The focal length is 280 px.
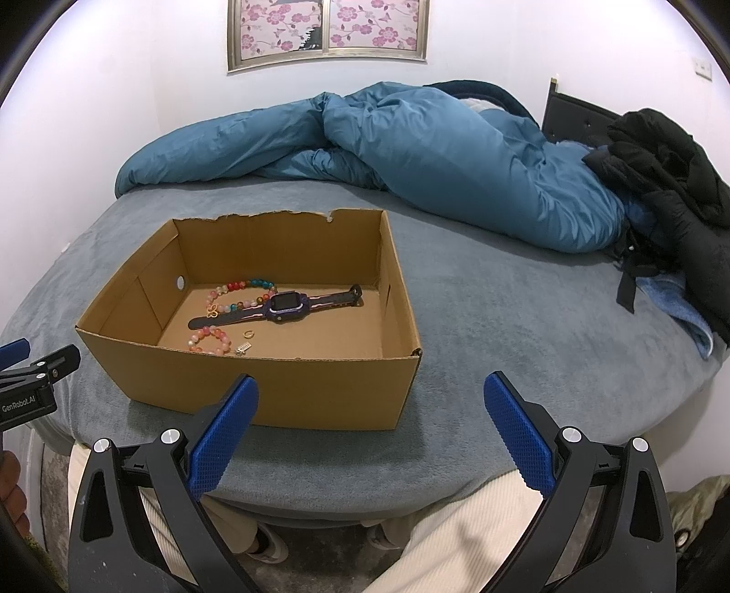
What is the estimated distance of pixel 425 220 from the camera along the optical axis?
0.554 m

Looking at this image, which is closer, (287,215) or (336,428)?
(336,428)

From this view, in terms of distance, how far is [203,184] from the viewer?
0.715 metres

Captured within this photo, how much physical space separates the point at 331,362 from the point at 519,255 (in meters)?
0.456

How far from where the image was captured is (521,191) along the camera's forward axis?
0.412m

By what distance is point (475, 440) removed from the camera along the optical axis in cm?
22.3

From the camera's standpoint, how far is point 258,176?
0.749 meters

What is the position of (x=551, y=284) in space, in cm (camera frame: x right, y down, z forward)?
(31.1, -2.6, 41.9)

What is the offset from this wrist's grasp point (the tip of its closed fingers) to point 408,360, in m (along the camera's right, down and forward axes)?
(0.020, -0.001, 0.032)

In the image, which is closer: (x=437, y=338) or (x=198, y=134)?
(x=437, y=338)

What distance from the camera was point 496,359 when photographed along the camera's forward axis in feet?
0.993

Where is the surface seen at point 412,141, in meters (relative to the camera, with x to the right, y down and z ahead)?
(0.072, -0.295, 0.458)

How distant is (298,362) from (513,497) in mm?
222

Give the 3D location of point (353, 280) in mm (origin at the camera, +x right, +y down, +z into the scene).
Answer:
(-27, -26, 378)

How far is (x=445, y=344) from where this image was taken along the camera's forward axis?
319 millimetres

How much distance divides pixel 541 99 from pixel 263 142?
161.1cm

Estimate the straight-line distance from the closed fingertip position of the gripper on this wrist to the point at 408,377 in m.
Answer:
0.050

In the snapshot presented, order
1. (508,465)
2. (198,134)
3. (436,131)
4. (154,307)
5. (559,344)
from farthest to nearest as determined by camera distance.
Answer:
1. (198,134)
2. (436,131)
3. (559,344)
4. (154,307)
5. (508,465)

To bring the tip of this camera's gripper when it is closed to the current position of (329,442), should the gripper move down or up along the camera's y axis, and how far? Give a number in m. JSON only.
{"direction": "down", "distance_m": 0.087}

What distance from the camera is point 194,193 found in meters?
0.660

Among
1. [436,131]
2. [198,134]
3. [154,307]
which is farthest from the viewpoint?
[198,134]

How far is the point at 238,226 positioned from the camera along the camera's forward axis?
1.049ft

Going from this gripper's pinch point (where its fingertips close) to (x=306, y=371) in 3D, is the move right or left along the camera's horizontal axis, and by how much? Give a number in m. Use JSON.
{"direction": "left", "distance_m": 0.041}

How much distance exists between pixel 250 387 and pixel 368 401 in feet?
0.358

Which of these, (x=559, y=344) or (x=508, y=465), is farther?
(x=559, y=344)

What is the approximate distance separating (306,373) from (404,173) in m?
0.464

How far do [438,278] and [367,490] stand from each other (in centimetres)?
30.8
